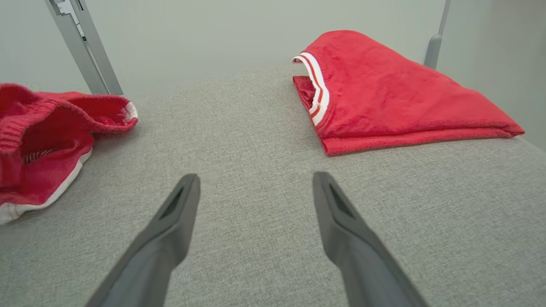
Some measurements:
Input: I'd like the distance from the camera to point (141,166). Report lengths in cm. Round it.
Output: I'd say 27 centimetres.
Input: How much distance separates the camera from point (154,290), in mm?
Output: Estimated at 66 millimetres.
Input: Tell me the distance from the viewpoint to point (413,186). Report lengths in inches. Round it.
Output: 10 inches, roughly.
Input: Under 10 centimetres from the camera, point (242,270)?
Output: No.
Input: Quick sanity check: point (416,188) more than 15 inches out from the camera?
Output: No.
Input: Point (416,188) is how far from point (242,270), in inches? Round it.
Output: Estimated: 6 inches.
